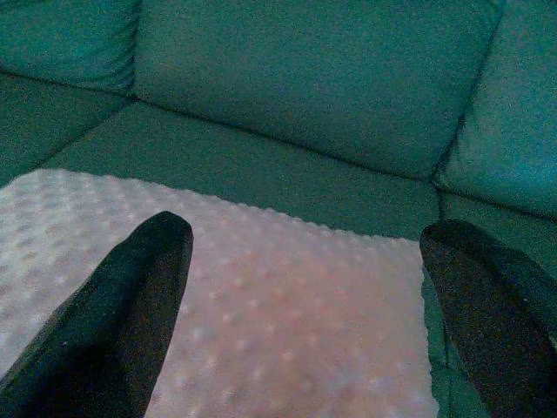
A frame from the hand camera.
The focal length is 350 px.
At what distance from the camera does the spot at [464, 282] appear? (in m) Maybe 0.082m.
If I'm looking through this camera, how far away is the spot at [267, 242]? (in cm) It's about 22.7cm away.
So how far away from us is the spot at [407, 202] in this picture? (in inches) Roughly 19.9in from the viewpoint.
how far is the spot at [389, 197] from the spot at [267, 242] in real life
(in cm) approx 32.0cm
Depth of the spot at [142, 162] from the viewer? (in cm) The spot at [142, 162] sits about 47.5cm away.
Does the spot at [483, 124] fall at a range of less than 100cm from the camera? yes
